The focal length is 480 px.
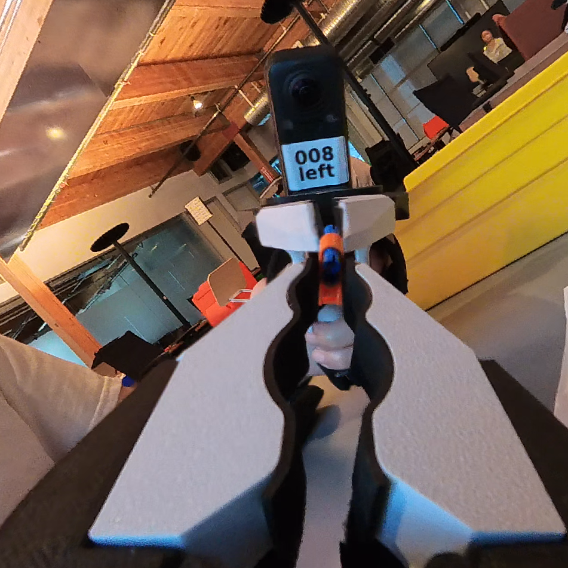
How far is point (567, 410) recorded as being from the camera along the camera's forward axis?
0.168 m

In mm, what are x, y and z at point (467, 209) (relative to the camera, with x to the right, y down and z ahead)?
(152, -59, 378)

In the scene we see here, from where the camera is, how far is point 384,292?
11.3cm

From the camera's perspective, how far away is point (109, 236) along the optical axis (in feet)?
14.723

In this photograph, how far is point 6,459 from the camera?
0.385 meters

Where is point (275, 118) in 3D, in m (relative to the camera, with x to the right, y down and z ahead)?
(-0.002, -0.098, 0.294)

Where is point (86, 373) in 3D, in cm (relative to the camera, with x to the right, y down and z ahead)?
(-18.7, 8.9, 49.2)

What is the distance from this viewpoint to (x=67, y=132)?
3882 millimetres

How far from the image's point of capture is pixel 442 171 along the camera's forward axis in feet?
1.208

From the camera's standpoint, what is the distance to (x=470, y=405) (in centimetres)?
8.0

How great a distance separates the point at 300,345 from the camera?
10.8 cm

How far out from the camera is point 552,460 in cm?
6.9
